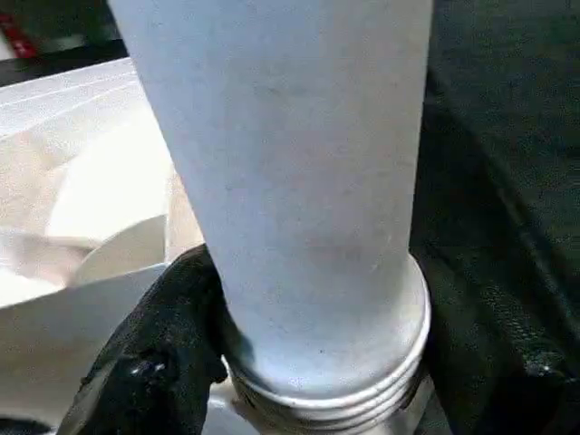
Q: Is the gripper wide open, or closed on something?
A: It looks closed on something, with a black finger on each side.
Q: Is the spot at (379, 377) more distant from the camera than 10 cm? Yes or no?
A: No.
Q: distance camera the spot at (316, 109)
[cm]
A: 4.8 cm.
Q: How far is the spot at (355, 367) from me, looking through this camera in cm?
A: 7.6 cm.
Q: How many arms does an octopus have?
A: An octopus has eight arms.
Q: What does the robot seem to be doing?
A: Gripping a pale, ridged-end object
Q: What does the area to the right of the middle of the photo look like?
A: It is a dark, nearly black area.
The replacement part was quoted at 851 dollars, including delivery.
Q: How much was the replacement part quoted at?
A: 851 dollars
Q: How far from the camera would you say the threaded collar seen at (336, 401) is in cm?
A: 7.7 cm.
